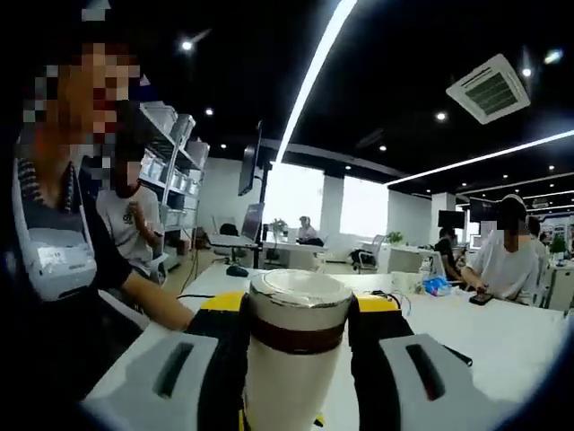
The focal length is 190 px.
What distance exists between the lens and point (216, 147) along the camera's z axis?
4292 millimetres

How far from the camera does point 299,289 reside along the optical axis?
0.308ft

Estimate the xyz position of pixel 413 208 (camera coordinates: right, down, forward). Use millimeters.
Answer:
(3567, 12, 5030)

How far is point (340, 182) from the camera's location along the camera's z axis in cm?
503.1

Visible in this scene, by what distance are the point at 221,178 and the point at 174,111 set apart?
9.942 feet

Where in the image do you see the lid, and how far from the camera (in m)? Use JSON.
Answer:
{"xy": [300, 292], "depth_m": 0.091}

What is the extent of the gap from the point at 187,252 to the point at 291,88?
11.563 feet

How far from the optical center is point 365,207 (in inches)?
196.96

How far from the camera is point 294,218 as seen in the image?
4719 mm

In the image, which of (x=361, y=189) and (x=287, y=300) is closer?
(x=287, y=300)

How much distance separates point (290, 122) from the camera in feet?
8.904

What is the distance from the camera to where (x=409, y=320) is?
428 mm

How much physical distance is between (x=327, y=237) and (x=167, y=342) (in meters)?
4.833

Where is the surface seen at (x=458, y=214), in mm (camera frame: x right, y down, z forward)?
(3060, 109, 2598)

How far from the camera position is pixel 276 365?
0.255 ft

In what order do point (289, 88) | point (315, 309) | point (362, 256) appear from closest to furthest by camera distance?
point (315, 309) → point (289, 88) → point (362, 256)

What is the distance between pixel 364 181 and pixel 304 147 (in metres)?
2.081
